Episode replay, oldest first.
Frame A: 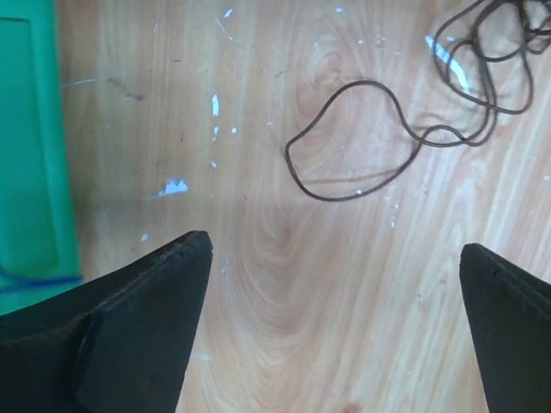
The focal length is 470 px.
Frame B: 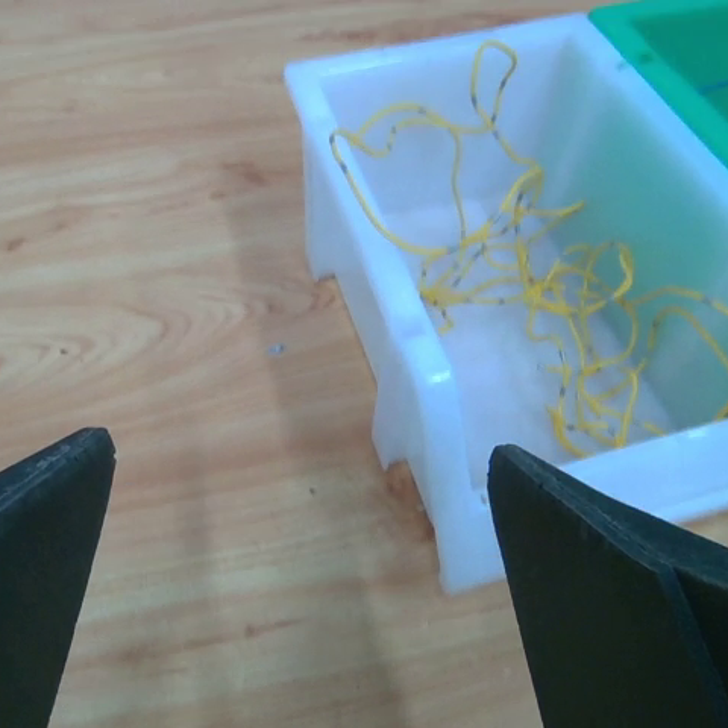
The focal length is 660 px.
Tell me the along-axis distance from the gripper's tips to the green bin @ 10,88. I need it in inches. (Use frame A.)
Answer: 1.4
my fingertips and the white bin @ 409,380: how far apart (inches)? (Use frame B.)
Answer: 1.5
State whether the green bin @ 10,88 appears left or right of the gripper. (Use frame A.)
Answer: left
